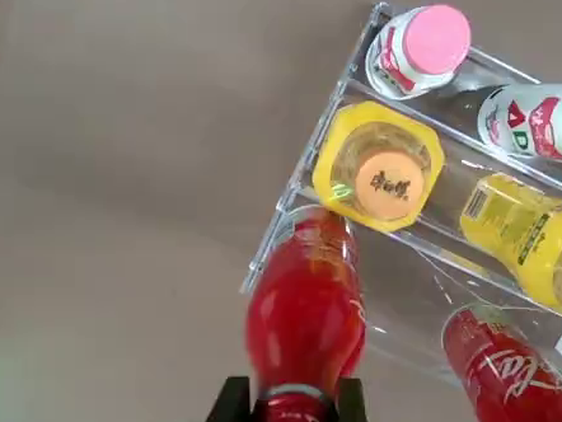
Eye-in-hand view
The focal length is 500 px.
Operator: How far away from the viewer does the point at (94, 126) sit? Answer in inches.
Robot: 21 inches
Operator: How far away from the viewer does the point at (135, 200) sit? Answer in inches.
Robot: 22 inches
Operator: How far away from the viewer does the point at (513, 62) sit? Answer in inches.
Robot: 19 inches
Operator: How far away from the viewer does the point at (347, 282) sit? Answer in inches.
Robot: 8 inches
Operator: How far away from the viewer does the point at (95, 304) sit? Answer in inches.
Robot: 23 inches
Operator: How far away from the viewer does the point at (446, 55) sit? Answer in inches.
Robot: 12 inches
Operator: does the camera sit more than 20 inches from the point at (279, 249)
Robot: No
